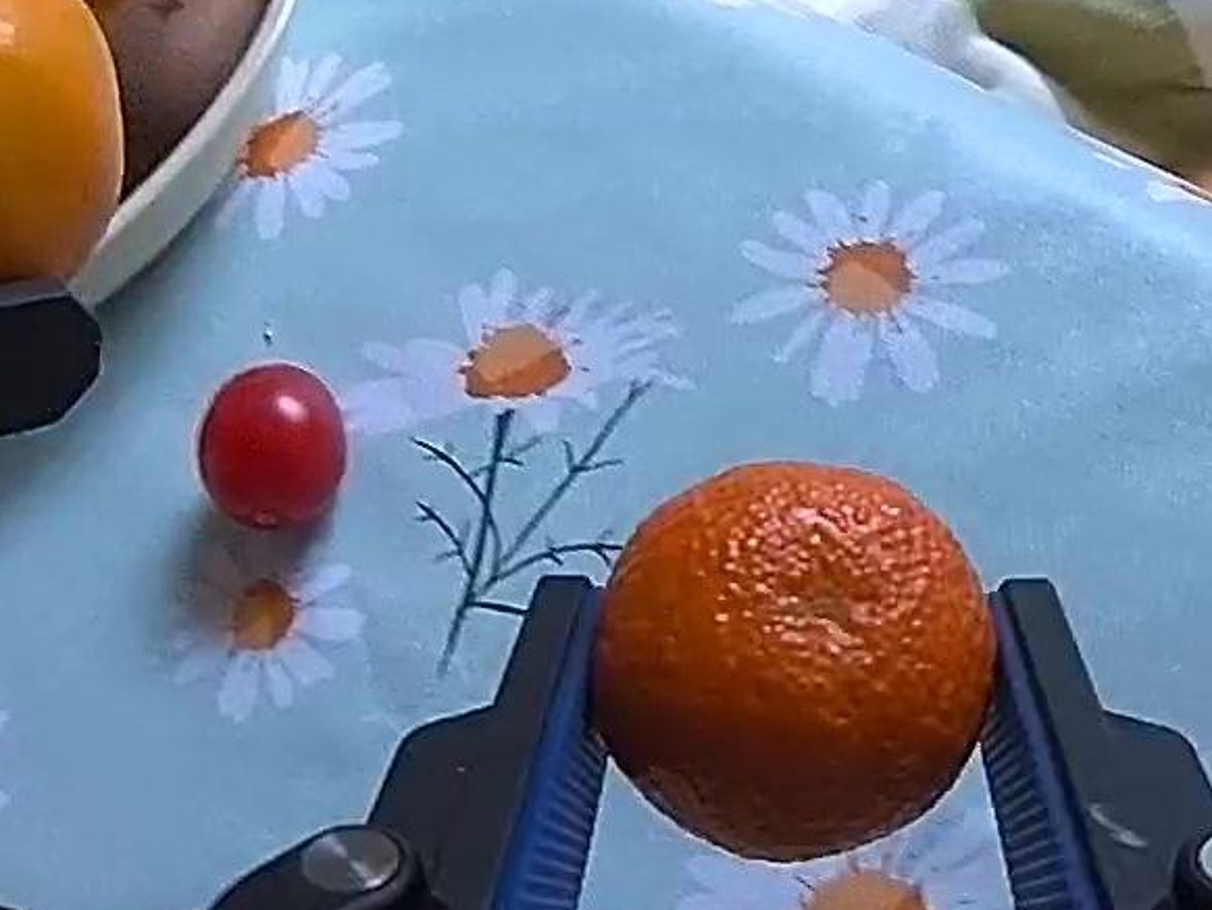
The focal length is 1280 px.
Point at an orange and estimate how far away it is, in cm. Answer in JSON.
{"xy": [786, 627], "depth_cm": 10.2}
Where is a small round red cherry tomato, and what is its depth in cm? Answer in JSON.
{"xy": [278, 421], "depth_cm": 23.1}
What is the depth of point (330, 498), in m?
0.247
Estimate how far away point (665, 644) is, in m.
0.104
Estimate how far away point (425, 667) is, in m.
0.226
